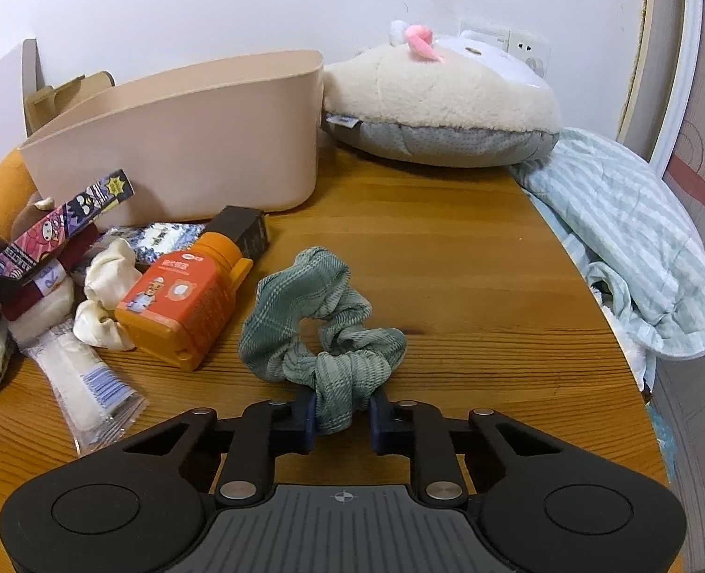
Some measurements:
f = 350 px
> Is point (212, 415) at less than 21 cm from the camera?
a) Yes b) No
a
> Work out how far point (459, 88) is from the camera's viewpoint.
a) 12.1 cm b) 25.4 cm
b
> Pick the nearer of point (438, 44) and point (155, 280).
a) point (155, 280) b) point (438, 44)
a
> I'd like the distance from the camera to point (235, 343).
a) 19.1 cm b) 10.2 cm
a
> Point (363, 330) — depth?
a) 3.8 cm b) 9.1 cm c) 14.2 cm d) 5.9 cm
c
> what is distance of point (67, 357) to the camera
a) 15.5 cm b) 26.0 cm
a
